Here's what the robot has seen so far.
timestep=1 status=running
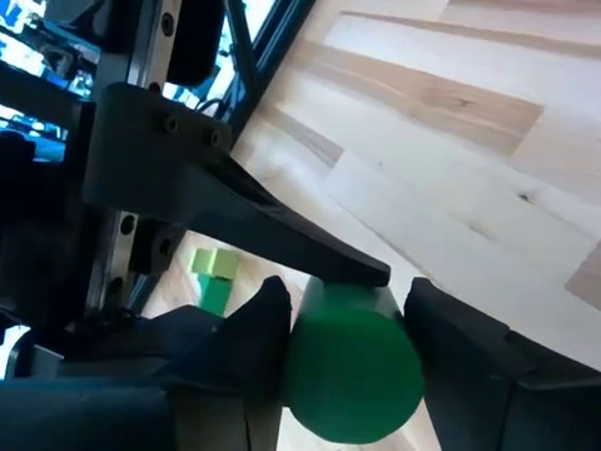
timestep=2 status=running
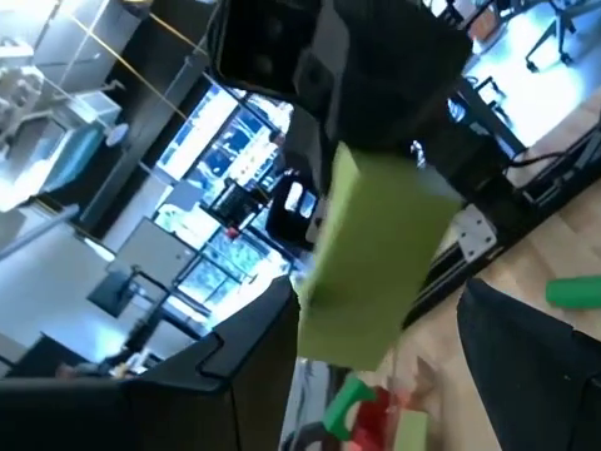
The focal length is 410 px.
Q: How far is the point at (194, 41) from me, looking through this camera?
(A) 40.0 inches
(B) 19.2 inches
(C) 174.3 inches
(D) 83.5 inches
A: C
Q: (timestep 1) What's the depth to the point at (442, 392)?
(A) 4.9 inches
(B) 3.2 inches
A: B
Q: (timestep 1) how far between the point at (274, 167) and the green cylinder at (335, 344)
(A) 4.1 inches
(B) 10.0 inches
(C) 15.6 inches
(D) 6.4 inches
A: C
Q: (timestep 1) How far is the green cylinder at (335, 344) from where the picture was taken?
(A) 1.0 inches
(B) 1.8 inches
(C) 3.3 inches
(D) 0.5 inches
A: C
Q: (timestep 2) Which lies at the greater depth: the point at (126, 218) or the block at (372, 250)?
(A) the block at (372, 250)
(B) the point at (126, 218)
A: B
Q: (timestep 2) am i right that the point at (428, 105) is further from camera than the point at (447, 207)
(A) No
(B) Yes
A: B
